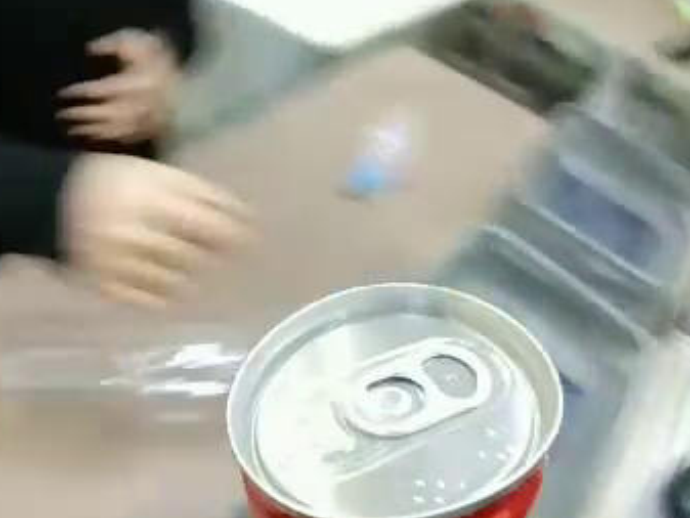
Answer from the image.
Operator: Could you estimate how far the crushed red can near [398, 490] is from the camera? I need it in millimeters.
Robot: approximately 104 mm
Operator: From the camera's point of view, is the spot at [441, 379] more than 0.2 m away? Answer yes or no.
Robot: no
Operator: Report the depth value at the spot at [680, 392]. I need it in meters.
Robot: approximately 0.970 m
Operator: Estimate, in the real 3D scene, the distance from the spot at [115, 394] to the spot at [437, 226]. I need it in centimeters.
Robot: approximately 42.7 cm
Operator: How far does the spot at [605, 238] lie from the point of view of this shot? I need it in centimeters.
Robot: approximately 92.1 cm
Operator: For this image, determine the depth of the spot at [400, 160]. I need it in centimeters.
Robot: approximately 92.4 cm
